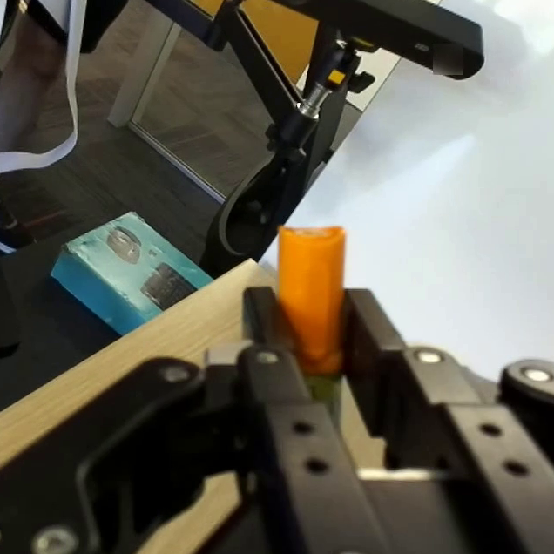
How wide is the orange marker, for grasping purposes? about 0.016 m
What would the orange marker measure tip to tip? about 0.037 m
